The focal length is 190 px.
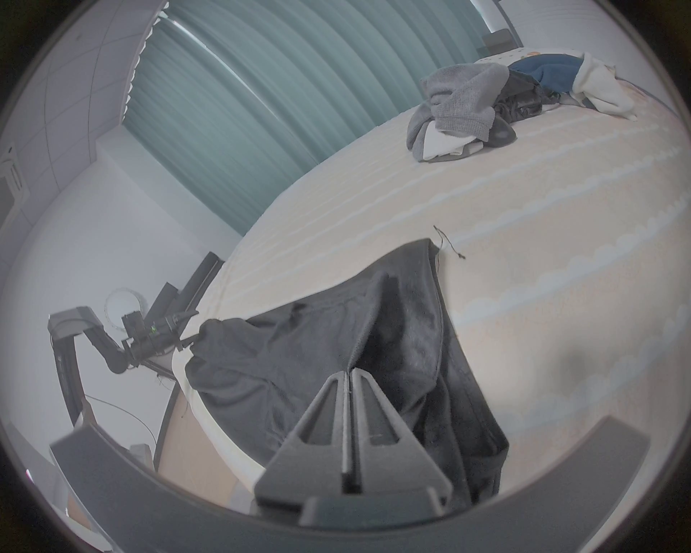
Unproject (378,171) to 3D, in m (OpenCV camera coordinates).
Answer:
(0.077, -0.244, 0.394)

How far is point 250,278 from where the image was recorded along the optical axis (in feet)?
1.692

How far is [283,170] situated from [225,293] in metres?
1.494

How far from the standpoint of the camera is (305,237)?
1.359 ft

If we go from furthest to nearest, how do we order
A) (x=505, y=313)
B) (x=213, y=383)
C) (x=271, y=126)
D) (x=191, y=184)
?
1. (x=191, y=184)
2. (x=271, y=126)
3. (x=213, y=383)
4. (x=505, y=313)

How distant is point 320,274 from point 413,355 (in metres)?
0.189

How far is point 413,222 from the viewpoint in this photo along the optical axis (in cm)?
21.5

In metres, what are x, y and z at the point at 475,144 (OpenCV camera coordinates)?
(0.200, -0.201, 0.211)

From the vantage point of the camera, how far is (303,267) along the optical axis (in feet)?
1.068

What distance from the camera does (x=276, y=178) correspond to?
169.3 centimetres

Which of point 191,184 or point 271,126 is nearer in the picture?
point 271,126

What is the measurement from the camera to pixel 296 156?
148.9 centimetres

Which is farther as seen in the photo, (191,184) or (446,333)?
(191,184)

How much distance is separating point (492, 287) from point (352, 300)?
0.122m

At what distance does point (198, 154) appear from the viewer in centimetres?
147.4

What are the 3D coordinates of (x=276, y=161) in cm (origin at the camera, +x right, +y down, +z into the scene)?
(-64.9, -109.9, 154.4)

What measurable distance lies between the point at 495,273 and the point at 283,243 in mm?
489

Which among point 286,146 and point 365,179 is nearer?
point 365,179

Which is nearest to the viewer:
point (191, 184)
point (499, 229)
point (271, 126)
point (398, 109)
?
point (499, 229)

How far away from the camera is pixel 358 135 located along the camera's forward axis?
126.6 centimetres

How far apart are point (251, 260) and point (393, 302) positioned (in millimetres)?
634

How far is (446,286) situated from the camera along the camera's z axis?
144 millimetres

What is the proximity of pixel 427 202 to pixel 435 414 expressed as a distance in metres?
0.228
